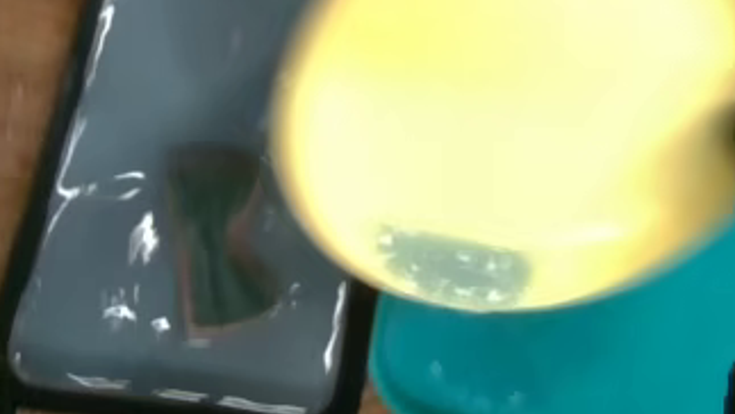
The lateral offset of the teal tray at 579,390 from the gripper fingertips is 5.1 inches to the right.
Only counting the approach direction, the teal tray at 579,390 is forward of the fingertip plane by 10.5 inches.
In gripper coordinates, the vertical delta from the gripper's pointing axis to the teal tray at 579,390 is 11.1 inches down.
